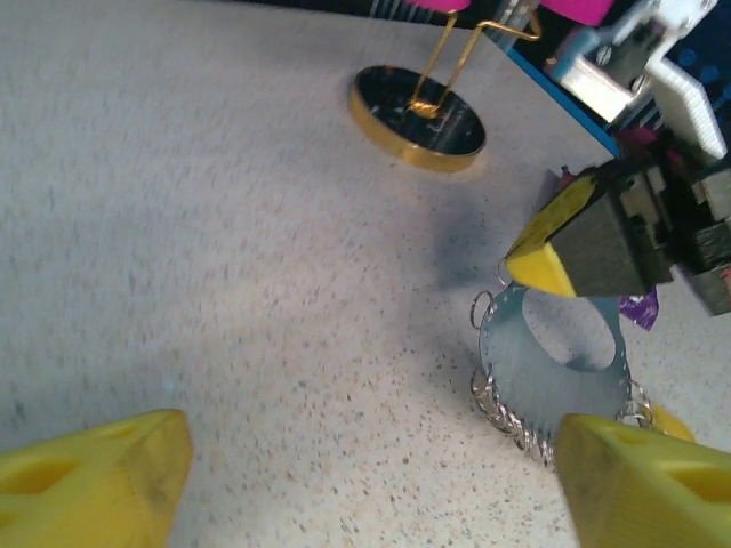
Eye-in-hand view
- How much is the distance from the spot at pixel x=78, y=475 to the spot at pixel x=3, y=198, in cm?
- 28 centimeters
- Judging by depth only, is the spot at pixel x=565, y=403 nearer to the viewer than the spot at pixel x=375, y=192?
- yes
- How far into the scene is the spot at pixel x=3, y=198, counting from the camera, in cm?
- 27 centimeters
- The spot at pixel x=242, y=277 is less than 60 centimeters from camera, true?
- yes
